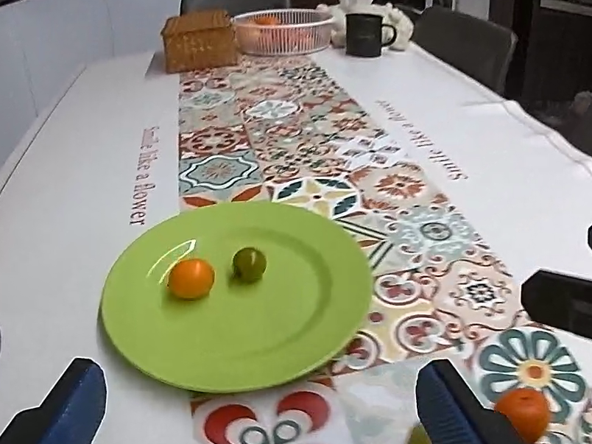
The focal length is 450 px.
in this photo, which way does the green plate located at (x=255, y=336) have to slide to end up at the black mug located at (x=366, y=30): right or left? right
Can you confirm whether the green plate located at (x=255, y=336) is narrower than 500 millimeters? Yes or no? yes
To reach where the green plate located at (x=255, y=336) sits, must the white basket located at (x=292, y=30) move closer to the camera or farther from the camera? closer
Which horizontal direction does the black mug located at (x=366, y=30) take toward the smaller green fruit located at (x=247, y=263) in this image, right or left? left
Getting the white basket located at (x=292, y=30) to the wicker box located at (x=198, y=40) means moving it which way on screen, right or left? left
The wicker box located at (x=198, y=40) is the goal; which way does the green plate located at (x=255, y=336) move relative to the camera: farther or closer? farther
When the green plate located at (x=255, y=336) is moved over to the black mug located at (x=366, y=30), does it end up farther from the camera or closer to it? farther
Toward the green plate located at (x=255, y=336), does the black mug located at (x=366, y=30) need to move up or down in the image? down
